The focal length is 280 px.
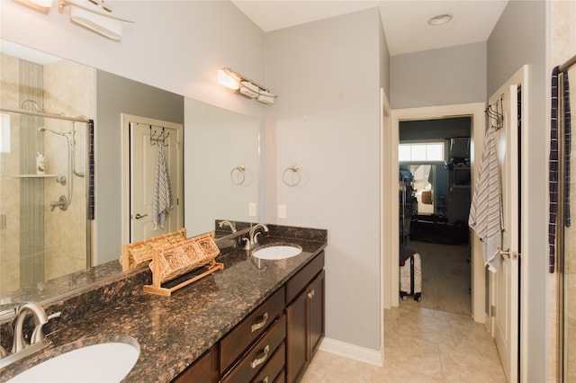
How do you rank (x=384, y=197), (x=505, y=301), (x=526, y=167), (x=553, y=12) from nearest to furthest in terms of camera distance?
(x=553, y=12), (x=526, y=167), (x=505, y=301), (x=384, y=197)

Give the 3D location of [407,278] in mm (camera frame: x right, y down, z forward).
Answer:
(1373, 1000, 3262)

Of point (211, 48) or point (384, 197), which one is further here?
point (384, 197)

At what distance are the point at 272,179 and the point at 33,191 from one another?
1.69m

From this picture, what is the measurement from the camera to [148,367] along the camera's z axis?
829mm

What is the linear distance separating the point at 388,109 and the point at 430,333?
2.14 meters

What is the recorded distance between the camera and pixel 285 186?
2.49m

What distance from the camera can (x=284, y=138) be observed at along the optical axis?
2475 millimetres

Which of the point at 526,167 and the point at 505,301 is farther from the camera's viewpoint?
the point at 505,301

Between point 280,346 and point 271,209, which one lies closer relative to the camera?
point 280,346

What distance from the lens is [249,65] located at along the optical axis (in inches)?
91.1

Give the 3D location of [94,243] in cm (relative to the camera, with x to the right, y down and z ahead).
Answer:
(-86, 23, 125)

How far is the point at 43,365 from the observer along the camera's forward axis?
86 centimetres

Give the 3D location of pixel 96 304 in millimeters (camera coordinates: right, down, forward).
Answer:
(-790, 467, 1171)

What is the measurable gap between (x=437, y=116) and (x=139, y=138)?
109 inches

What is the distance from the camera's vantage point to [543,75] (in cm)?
153

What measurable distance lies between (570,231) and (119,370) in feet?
6.75

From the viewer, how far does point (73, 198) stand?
1169mm

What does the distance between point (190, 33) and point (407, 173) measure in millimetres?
4856

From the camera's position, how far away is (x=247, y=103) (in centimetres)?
229

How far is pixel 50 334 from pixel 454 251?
19.5 ft

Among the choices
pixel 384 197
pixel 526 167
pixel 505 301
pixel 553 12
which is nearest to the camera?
pixel 553 12

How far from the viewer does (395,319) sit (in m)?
2.87
